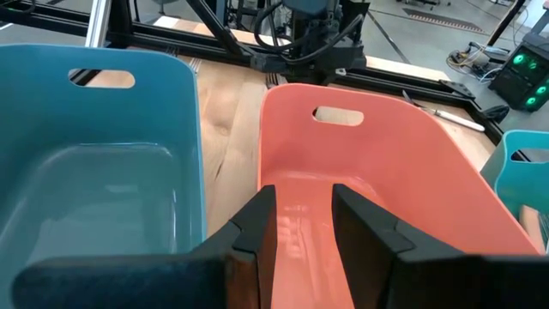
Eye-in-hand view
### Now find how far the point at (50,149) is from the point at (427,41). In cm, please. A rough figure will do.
442 centimeters

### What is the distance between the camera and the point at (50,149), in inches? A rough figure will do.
12 inches

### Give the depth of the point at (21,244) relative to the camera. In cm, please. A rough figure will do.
24 centimeters

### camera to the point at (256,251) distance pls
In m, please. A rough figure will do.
0.06 meters

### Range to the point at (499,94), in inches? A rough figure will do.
120 inches

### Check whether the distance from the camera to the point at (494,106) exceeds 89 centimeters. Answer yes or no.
no

